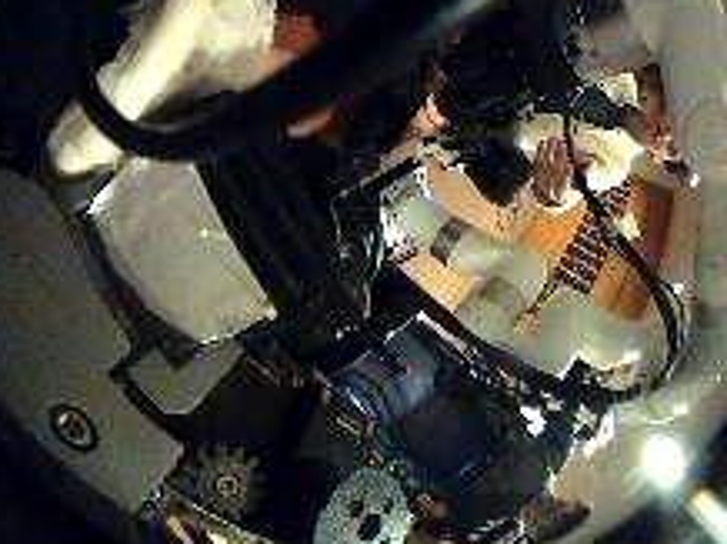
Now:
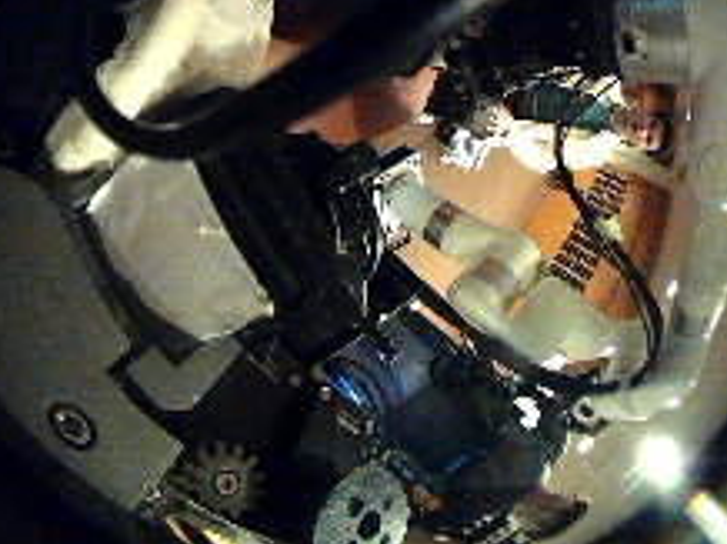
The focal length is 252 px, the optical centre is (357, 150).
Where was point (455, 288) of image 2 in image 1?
[463, 310]
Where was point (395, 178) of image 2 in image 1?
[401, 192]
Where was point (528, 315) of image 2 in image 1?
[537, 337]
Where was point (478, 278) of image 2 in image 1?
[487, 300]
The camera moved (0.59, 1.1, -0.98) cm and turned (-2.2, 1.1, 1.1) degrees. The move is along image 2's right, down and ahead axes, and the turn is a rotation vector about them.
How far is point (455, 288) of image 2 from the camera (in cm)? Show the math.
In image 1: (463, 310)
Lens distortion: too large to triangulate
Depth by eye ≈ 33.1 cm
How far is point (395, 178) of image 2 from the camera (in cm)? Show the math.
In image 1: (401, 192)
Lens distortion: small
Corrected for the turn = (401, 192) rotated by (2.2, -1.1, -1.1) degrees = (396, 181)
Parallax in y = 181 − 178 = 3 px, too small to triangulate
Depth by eye ≈ 53.3 cm
